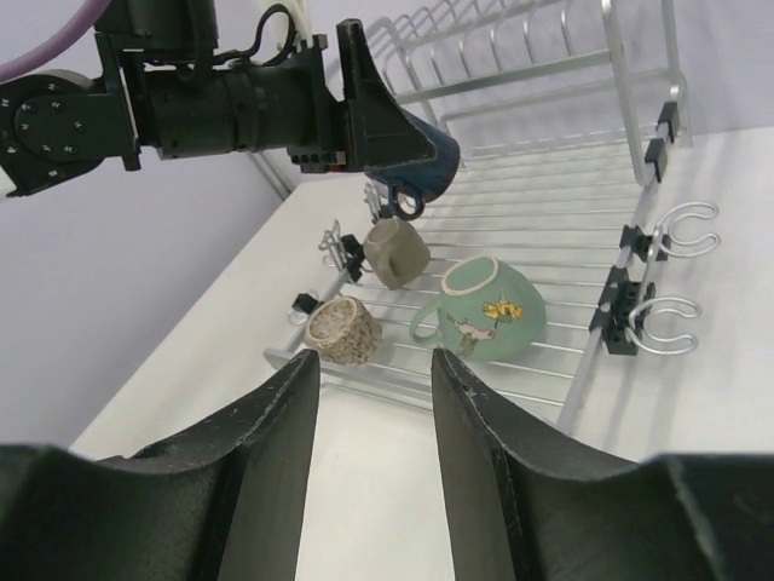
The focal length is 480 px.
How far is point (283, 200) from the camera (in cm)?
103.2
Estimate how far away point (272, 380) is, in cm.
11.4
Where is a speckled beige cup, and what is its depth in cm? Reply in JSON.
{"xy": [342, 332], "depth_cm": 44.7}
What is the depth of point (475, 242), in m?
0.584
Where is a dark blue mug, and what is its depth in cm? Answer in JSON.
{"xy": [423, 180], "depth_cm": 40.6}
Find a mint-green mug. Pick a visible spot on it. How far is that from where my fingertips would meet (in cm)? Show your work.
Where the fingertips would meet: pixel (375, 358), depth ≈ 14.9 cm
Mint-green mug: pixel (490, 309), depth ≈ 37.4 cm
Forward = object depth − fingertip depth = 37.4 − 14.9 = 22.5 cm
Right of the fingertips ≈ 8.5 cm
Down from the fingertips ≈ -0.8 cm
Distance = √(forward² + right² + down²) = √(22.5² + 8.5² + (-0.8)²) = 24.1 cm
